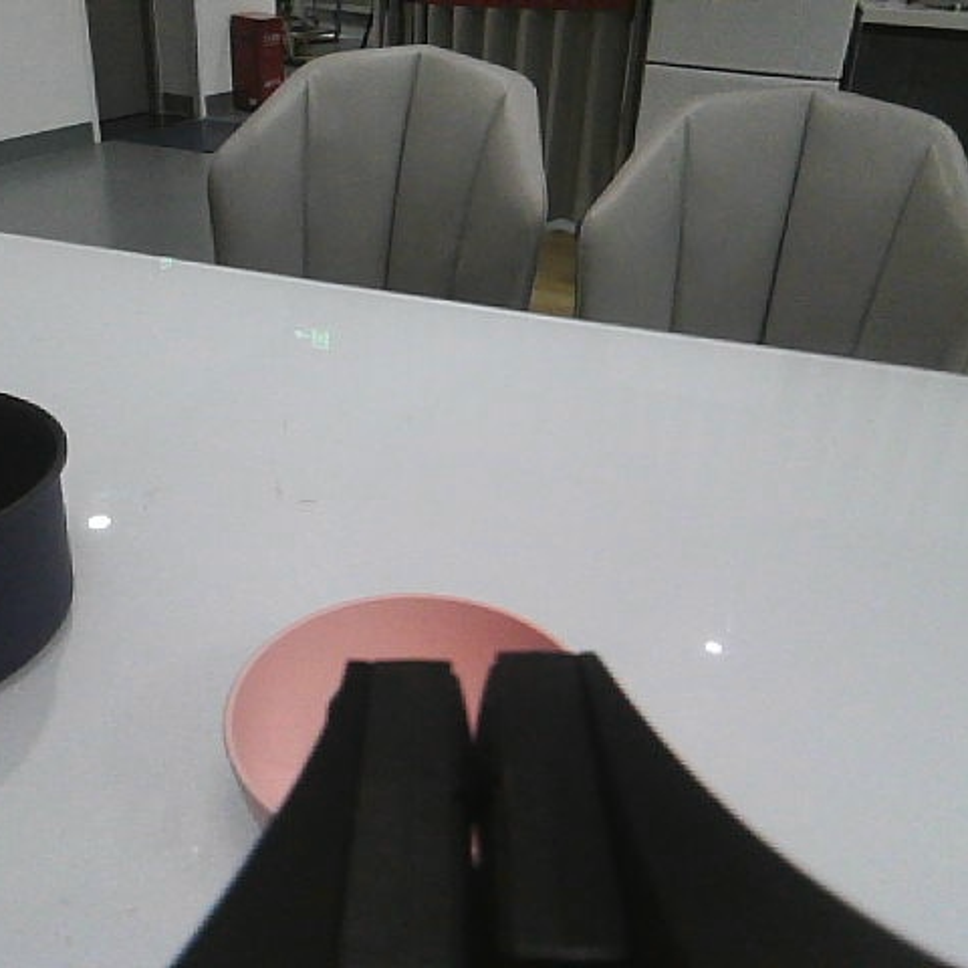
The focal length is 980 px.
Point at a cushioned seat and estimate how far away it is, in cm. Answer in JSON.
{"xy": [386, 172], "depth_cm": 132.5}
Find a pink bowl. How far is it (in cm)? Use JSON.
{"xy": [279, 700], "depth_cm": 38.8}
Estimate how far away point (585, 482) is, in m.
0.636
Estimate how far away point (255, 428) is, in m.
0.683
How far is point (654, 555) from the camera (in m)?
0.562
